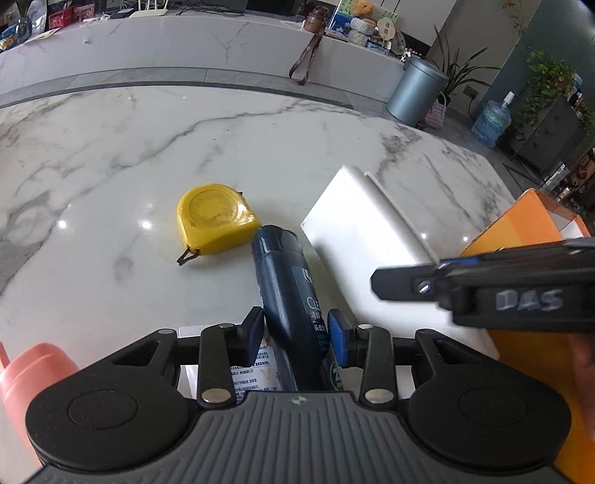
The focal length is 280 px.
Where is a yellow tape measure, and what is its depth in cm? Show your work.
Pixel: (215, 219)
Edges: (178, 229), (249, 206)
Size in the image = sqrt((249 - 178)^2 + (229 - 206)^2) = 75 px
Real size ≈ 5.3 cm
Depth = focal length * real size / size in the image = 280 * 5.3 / 75 = 19.8 cm
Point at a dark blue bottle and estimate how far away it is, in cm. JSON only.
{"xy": [286, 290], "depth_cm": 14.4}
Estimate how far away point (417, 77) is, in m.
1.254
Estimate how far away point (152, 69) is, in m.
1.110
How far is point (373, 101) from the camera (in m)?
1.533
